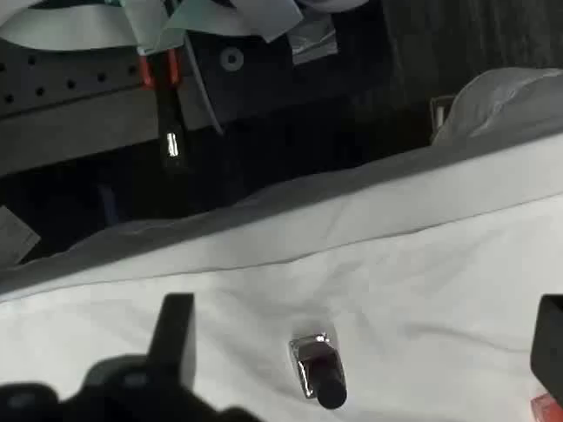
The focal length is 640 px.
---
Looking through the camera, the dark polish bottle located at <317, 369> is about 39 cm away.
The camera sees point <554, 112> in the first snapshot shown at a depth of 57 cm.
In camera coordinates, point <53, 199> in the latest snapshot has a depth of 124 cm.
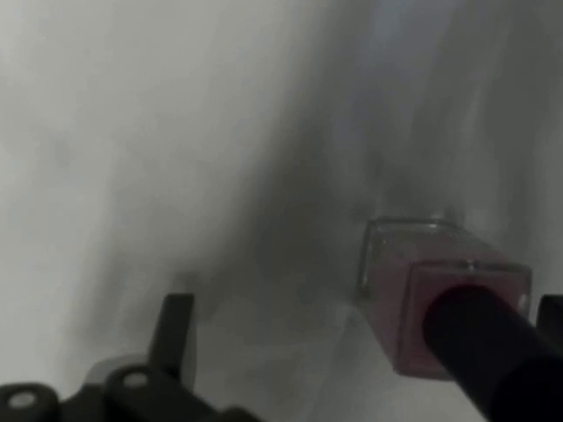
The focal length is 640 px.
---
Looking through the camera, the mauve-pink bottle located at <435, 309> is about 13 cm away.
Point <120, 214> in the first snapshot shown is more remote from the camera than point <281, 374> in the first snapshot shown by 82 cm.
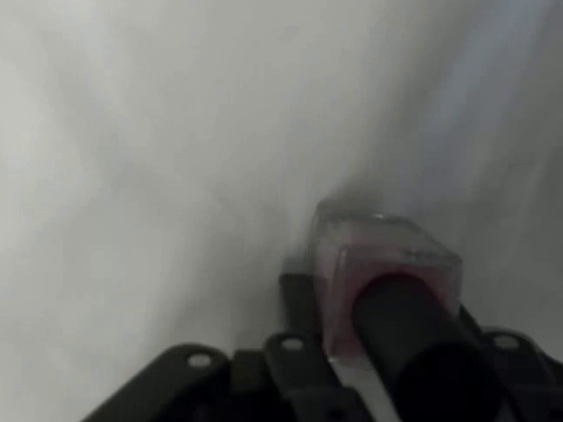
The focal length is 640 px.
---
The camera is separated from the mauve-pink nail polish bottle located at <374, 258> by 15 cm.
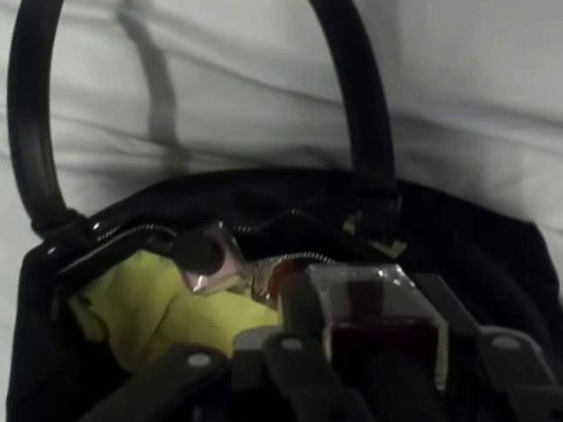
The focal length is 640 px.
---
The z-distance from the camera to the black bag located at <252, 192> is 29 cm.
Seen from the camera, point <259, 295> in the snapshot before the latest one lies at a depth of 19 cm.
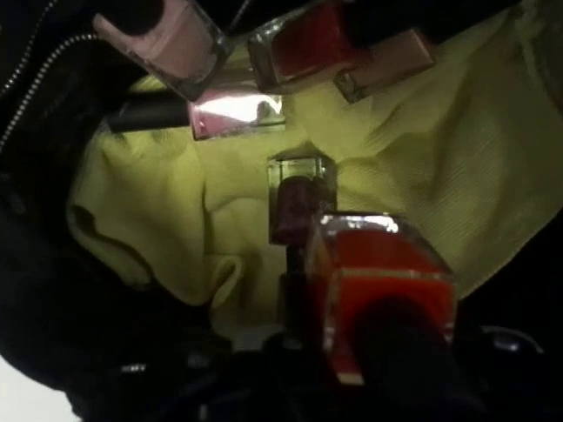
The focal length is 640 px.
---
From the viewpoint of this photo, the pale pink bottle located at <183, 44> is 21 cm away.
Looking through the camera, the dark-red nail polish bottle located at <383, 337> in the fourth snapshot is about 14 cm away.
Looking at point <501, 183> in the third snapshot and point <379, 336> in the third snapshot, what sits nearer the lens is point <379, 336> in the third snapshot.
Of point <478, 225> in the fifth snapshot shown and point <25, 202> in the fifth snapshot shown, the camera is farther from point <478, 225> in the fifth snapshot shown.
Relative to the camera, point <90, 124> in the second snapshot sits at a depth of 16 cm.
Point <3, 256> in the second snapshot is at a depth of 17 cm.
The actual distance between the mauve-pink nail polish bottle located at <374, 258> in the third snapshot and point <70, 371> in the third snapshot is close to 11 cm.
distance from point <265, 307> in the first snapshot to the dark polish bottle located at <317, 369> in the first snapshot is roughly 6 cm
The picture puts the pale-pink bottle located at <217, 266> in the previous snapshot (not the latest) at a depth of 29 cm.
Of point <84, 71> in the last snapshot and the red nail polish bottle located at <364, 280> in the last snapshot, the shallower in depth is the red nail polish bottle located at <364, 280> in the last snapshot.
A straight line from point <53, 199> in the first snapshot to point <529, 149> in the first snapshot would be 101 cm long.
